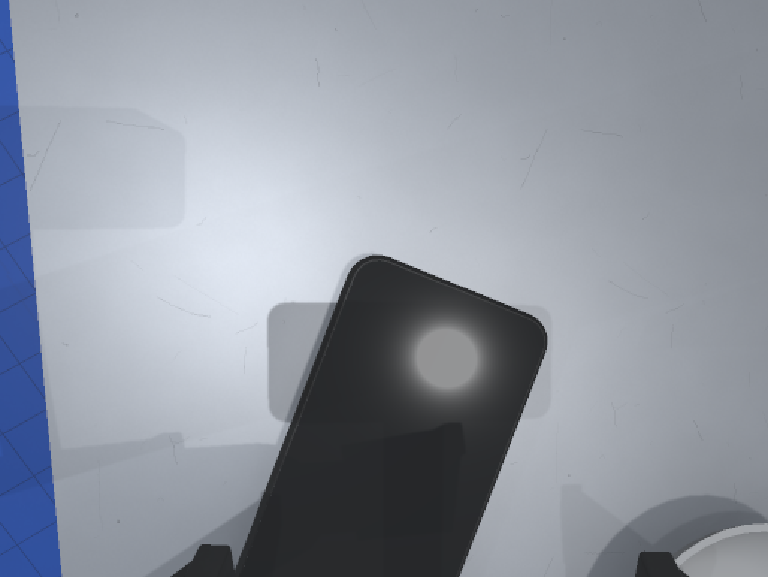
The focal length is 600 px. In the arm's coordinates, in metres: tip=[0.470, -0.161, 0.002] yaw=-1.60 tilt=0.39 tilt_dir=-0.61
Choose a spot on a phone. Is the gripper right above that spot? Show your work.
Phone: pixel (377, 494)
Going straight down, the gripper lands at: (384, 466)
Error right in the image ≈ -0.003 m
Error up in the image ≈ -0.009 m
Image right, in the arm's axes = (cos(yaw), sin(yaw)) = (cos(-1.60), sin(-1.60)) = (-0.029, -1.000)
Image up, in the arm's axes = (-sin(yaw), cos(yaw)) = (1.000, -0.029)
Move = error right × image right + error up × image up = -0.003 × (-0.029, -1.000) + (-0.009) × (1.000, -0.029) = (-0.009, 0.003) m
Target = tip + move = (0.470, -0.161) + (-0.009, 0.003) = (0.461, -0.158) m
Length of the move = √((-0.009)² + 0.003²) = 0.009 m
Lined up (within 0.02 m)? 0.009 < 0.02, so yes
